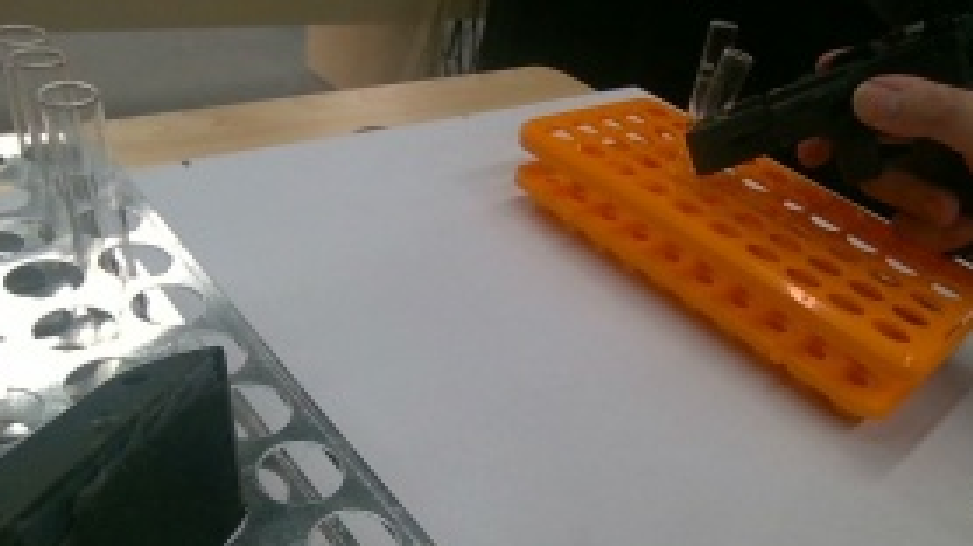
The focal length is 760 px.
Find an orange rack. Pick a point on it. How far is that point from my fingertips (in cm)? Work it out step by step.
Where the fingertips would meet: at (599, 373), depth ≈ 11.2 cm
Orange rack: at (848, 306), depth ≈ 34.5 cm
Ahead = object depth − fingertip depth = 34.5 − 11.2 = 23.3 cm
Right of the fingertips ≈ 13.4 cm
Down from the fingertips ≈ -2.7 cm
Distance = √(ahead² + right² + down²) = √(23.3² + 13.4² + (-2.7)²) = 27.0 cm
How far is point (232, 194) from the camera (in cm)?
39.0
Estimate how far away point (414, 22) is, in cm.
180.7
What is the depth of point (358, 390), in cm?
30.0
